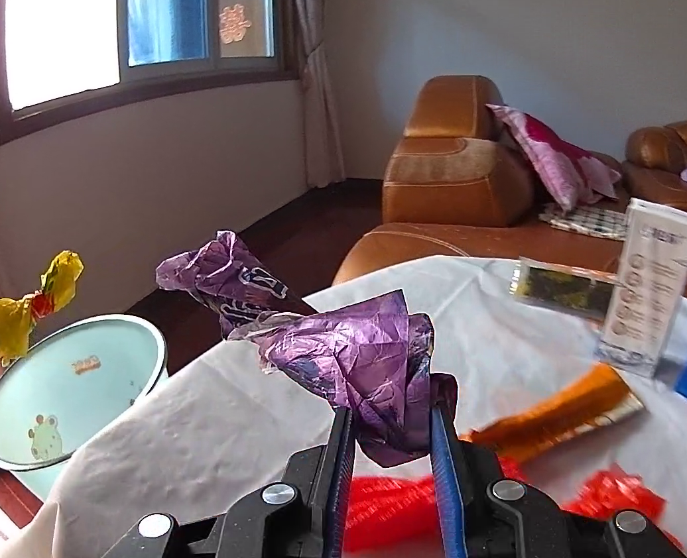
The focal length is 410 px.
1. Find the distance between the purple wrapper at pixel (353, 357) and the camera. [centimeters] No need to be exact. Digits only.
12
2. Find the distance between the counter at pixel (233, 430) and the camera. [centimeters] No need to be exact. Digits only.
24
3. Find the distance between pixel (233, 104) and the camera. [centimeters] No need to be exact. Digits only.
187
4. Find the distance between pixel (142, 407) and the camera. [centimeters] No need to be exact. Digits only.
25
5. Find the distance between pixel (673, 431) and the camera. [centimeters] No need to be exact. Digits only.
20
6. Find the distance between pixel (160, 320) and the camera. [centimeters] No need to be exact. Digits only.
160
